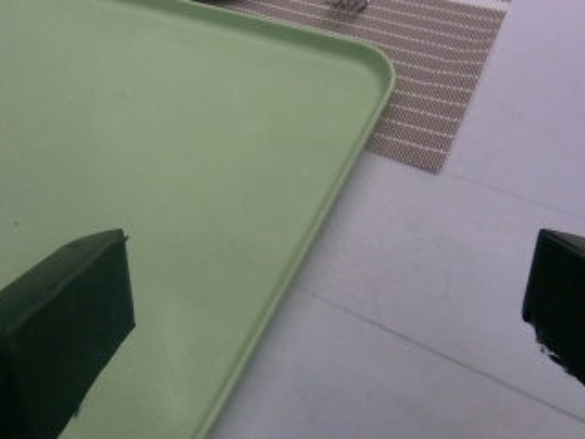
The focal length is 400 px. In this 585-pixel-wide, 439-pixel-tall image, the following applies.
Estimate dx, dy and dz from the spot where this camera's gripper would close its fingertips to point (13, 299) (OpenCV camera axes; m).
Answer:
(-0.052, 0.006, -0.051)

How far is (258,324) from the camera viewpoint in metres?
0.18

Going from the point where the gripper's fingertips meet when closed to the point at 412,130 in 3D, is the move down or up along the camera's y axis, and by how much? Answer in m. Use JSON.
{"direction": "up", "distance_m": 0.057}

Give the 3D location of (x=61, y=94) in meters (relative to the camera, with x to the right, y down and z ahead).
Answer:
(-0.161, -0.087, 0.273)

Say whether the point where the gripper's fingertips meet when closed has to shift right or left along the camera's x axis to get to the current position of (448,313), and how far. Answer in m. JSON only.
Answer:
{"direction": "right", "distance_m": 0.061}

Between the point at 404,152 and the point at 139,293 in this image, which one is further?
the point at 404,152

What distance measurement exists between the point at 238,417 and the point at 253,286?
5.7 centimetres

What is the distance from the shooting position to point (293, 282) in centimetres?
19.0

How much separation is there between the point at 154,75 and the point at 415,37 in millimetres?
180

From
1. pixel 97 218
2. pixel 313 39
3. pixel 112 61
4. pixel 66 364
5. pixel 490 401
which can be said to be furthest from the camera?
pixel 112 61

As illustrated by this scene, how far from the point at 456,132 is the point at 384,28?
0.10 meters

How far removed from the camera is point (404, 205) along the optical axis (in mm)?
206

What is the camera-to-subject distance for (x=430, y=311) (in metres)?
0.18

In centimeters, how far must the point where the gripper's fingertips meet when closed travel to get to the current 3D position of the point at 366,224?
9.5

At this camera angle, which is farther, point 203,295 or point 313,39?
point 313,39

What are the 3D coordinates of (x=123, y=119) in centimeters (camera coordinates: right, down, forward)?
(-10.9, -6.4, 25.4)

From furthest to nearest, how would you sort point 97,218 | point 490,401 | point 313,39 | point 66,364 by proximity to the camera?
point 313,39, point 97,218, point 490,401, point 66,364

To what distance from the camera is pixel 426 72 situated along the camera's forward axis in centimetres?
25.1

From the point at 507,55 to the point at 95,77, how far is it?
0.907ft

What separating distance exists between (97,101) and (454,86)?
231mm

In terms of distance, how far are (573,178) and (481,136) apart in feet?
0.16

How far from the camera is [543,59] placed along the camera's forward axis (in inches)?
9.71

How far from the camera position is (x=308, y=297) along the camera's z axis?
7.35 inches

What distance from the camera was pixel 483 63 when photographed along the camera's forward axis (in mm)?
250

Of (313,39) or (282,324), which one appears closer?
(282,324)

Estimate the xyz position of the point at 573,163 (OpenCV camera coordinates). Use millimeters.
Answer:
(148, -29, 209)

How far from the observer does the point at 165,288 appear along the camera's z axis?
0.19m
